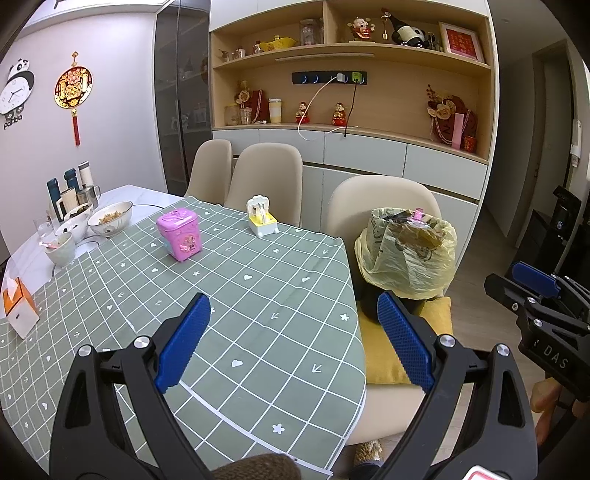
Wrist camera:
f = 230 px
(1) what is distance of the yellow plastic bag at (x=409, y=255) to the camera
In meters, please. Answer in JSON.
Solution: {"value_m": 0.422}
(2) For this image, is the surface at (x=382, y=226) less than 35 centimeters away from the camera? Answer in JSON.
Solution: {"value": false}
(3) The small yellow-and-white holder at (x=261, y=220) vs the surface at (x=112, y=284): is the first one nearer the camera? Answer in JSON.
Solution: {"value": false}
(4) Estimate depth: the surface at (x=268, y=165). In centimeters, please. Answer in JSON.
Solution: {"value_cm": 109.6}
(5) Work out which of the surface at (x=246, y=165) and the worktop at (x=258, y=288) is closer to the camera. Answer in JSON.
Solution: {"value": "worktop at (x=258, y=288)"}
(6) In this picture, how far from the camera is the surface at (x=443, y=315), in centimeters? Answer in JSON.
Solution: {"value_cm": 53.6}
